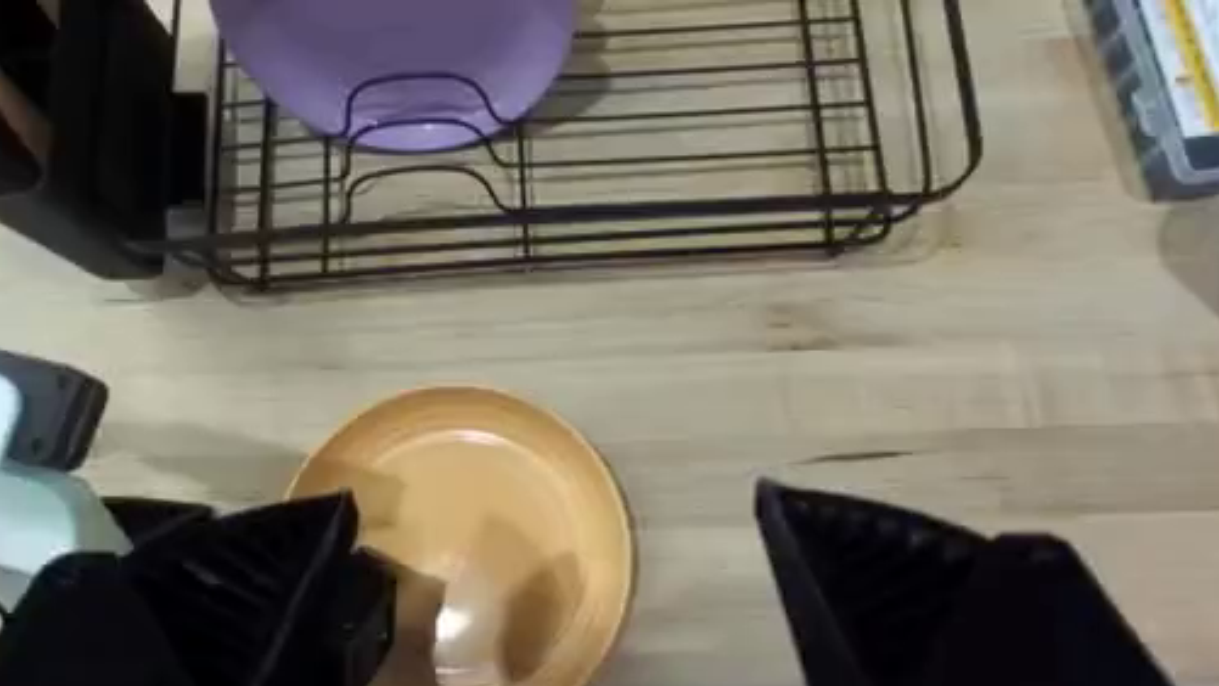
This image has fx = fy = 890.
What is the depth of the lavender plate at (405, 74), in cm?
46.2
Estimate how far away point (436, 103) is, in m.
0.482
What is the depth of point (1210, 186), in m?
0.462
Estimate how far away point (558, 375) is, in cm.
47.6
